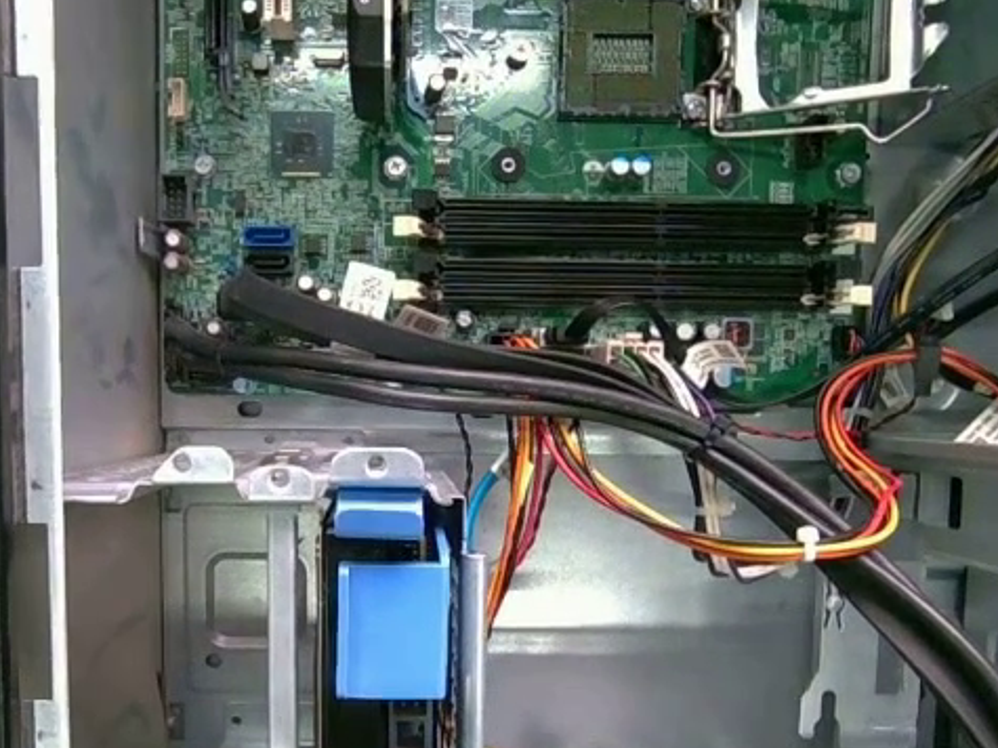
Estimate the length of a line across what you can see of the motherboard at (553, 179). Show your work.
Real size ≈ 24.3 cm
Edge pixels: (162, 179), (864, 179)
Size in pixels = 864 - 162 = 702 px
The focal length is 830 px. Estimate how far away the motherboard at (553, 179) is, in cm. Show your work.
Distance from the camera = focal length * real size / size in pixels = 830 * 24.3 / 702 = 28.7 cm
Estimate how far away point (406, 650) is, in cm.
15.8
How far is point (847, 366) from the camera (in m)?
0.27
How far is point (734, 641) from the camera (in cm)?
32.0
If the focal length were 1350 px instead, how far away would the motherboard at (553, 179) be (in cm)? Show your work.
Distance from the camera = focal length * real size / size in pixels = 1350 * 24.3 / 702 = 46.7 cm
